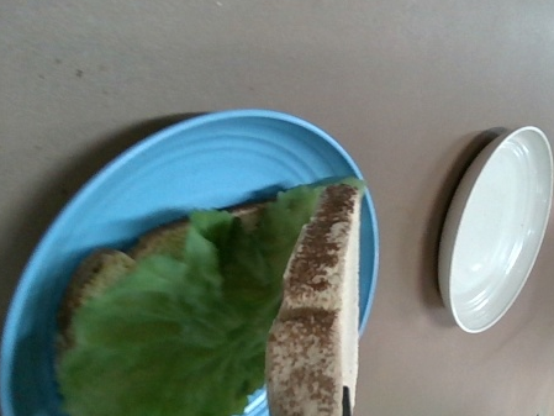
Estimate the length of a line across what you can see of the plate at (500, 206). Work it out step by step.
Physical span ≈ 19.6 cm
Opposite edges: (460, 328), (528, 126)
Span in pixels = √((528 - 460)² + (328 - 126)²) = 213 px
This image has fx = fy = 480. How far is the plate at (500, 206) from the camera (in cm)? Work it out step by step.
Depth = focal length · physical span / span in pixels = 480 · 19.6 / 213 = 44.2 cm
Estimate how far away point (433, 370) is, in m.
0.481
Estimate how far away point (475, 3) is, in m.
0.358
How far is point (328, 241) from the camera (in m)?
0.151
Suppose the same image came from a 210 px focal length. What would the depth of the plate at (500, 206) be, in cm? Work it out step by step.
Depth = focal length · physical span / span in pixels = 210 · 19.6 / 213 = 19.3 cm
